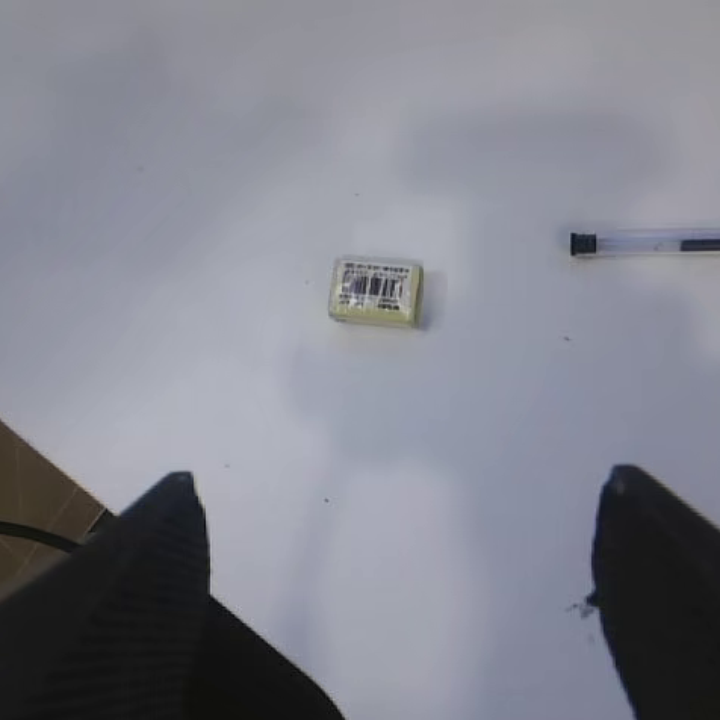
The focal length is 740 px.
Measured along the approach axis, the fingertips are short of the eraser at pixel (377, 292) by 14.7 cm.
The lateral offset of the eraser at pixel (377, 292) from the gripper fingertips is 0.4 cm to the left.
